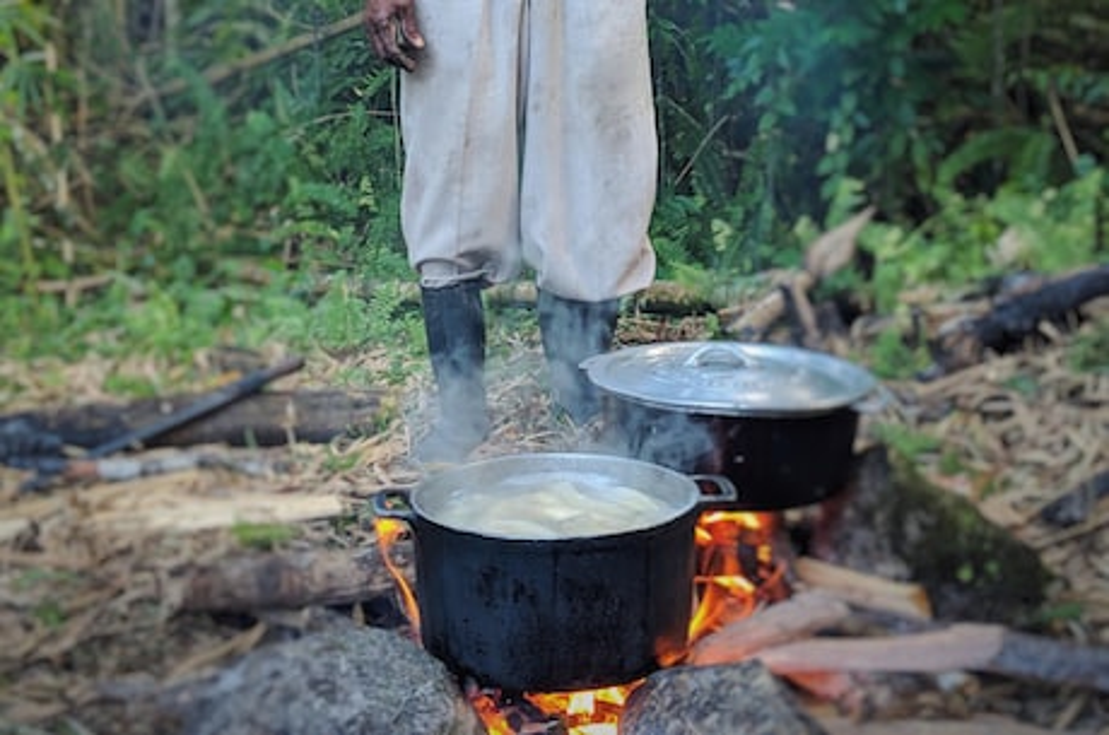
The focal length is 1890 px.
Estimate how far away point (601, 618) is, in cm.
207.2
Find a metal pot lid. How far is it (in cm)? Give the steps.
Location: (731, 379)
Endpoints: (582, 365), (876, 386)
Size in pixels = √((876 - 582)² + (386 - 365)²) = 295 px
True size ≈ 35.3 cm
Distance from the camera = focal length × true size / size in pixels = 1890 × 35.3 / 295 = 226.2 cm
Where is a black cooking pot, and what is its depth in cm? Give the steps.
Location: (553, 569)
Endpoints: (418, 569), (693, 565)
Size in pixels = √((693 - 418)² + (569 - 565)²) = 275 px
True size ≈ 30.5 cm
Distance from the camera = focal length × true size / size in pixels = 1890 × 30.5 / 275 = 209.6 cm
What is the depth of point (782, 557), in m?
2.86
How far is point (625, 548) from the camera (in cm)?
204.6
